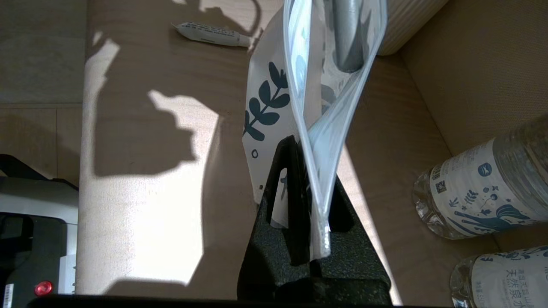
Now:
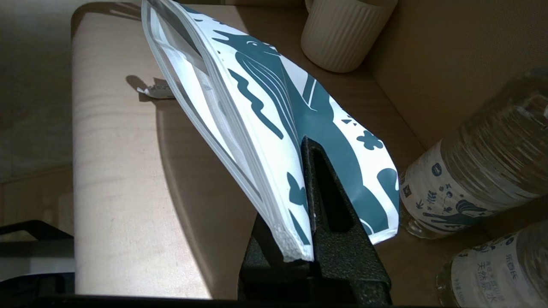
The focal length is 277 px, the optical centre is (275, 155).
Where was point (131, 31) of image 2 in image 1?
out of view
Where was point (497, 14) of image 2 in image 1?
out of view
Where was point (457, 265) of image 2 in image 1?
[479, 268]
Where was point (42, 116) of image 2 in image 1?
[22, 43]
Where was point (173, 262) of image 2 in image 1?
[195, 222]
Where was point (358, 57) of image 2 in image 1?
[400, 41]
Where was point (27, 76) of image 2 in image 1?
out of view
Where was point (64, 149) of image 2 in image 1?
[45, 85]
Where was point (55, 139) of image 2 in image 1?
[35, 72]
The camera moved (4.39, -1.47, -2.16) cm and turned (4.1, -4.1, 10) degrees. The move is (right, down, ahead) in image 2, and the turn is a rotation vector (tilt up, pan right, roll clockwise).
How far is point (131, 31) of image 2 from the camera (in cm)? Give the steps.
Same point in image 1: out of view, so can't triangulate
Estimated depth ≈ 31.7 cm
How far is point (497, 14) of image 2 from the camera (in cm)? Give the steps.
Same point in image 1: out of view, so can't triangulate
Estimated depth ≈ 23.5 cm
